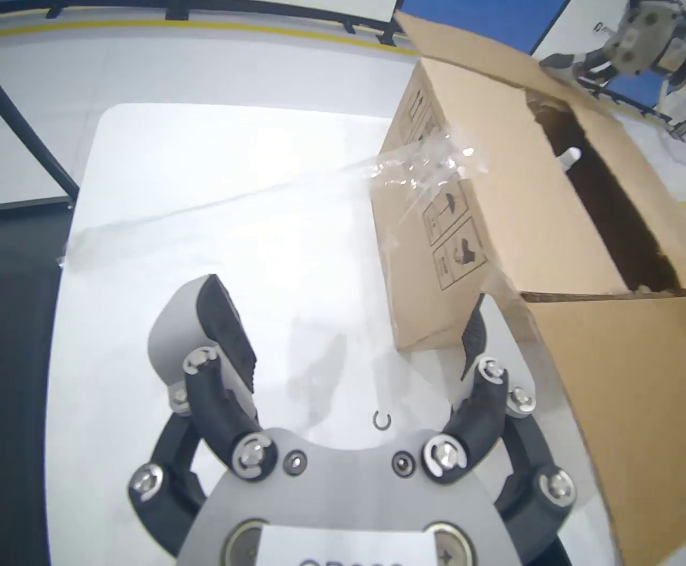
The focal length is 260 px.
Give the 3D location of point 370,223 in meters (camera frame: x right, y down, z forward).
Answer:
(0.028, -0.078, 0.334)

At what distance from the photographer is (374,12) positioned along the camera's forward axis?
171.5cm

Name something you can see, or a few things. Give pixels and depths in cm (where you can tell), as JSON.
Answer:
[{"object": "bottle", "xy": [570, 154]}, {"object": "box", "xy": [482, 214], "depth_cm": 15.7}]

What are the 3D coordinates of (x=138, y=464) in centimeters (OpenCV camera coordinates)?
(-16.5, 14.1, 18.6)

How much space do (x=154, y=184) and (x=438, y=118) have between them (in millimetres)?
306

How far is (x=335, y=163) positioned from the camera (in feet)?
1.184

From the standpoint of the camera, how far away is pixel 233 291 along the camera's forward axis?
259 mm

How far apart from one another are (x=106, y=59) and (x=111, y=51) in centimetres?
8.4

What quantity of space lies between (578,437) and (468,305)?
0.280m

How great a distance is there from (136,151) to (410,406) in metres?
0.427

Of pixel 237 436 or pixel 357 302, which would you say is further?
pixel 357 302

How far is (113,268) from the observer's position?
23.7 cm

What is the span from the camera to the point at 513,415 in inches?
3.11

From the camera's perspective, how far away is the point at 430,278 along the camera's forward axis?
0.214 m

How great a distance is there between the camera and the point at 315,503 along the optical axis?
0.051 m

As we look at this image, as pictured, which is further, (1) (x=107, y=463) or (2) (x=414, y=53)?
(2) (x=414, y=53)

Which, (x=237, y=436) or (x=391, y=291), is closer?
(x=237, y=436)

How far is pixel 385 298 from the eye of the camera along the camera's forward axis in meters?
0.296
